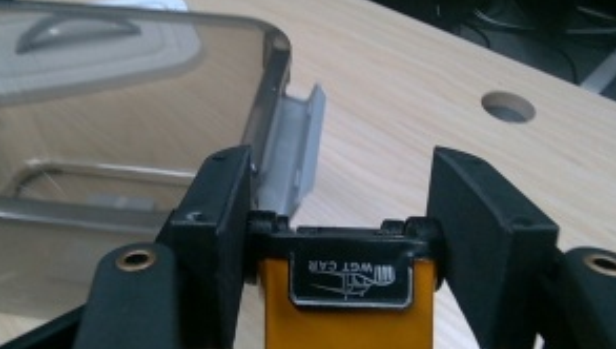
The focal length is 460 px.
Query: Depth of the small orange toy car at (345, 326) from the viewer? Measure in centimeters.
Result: 8.9
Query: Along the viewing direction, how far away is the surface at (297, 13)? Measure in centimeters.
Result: 55.6
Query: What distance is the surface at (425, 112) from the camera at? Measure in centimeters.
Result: 42.7
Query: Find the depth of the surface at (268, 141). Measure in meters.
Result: 0.205
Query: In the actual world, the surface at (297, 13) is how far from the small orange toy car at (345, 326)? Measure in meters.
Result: 0.521
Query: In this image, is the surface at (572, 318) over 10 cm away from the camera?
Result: No
